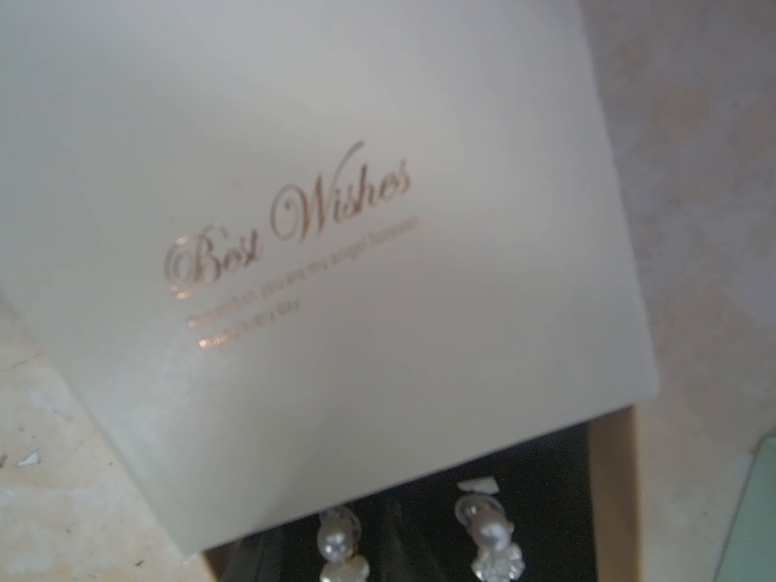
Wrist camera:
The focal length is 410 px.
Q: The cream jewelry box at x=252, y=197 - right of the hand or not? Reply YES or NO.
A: NO
